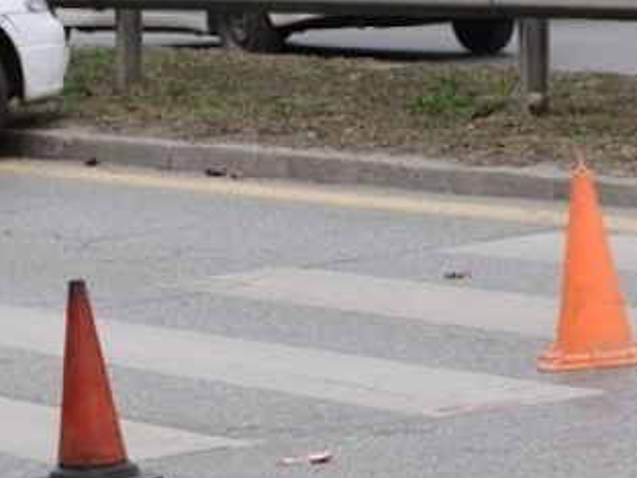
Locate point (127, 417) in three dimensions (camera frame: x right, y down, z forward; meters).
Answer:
(-0.55, 0.52, 17.23)

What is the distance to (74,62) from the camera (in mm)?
35572

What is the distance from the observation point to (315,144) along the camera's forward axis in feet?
91.2

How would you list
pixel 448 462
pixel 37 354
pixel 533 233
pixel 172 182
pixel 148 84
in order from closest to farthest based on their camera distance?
pixel 448 462 < pixel 37 354 < pixel 533 233 < pixel 172 182 < pixel 148 84

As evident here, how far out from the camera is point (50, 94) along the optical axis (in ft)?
99.5

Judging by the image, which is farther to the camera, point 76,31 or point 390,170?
point 76,31

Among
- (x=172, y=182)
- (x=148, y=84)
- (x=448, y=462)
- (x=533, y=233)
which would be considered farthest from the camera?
(x=148, y=84)

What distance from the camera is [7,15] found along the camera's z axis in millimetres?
29803

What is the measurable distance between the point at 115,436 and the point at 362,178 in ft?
36.9

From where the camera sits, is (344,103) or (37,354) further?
(344,103)

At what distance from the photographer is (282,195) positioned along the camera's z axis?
2624 cm

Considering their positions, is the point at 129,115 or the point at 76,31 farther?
the point at 76,31

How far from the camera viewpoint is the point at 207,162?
28.1m

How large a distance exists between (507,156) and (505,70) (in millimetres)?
6033

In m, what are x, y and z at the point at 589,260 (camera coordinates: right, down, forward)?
(0.81, 0.06, 18.02)

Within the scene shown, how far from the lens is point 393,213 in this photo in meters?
24.8

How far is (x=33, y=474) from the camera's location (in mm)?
15854

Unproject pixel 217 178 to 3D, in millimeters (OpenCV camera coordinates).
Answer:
(-467, -279, 27622)

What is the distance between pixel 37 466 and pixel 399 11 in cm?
1425

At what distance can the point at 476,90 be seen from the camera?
30.2 m

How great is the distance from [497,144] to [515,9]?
1957 mm

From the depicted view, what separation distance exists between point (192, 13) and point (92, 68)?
2.12 meters

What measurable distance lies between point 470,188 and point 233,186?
5.67 feet
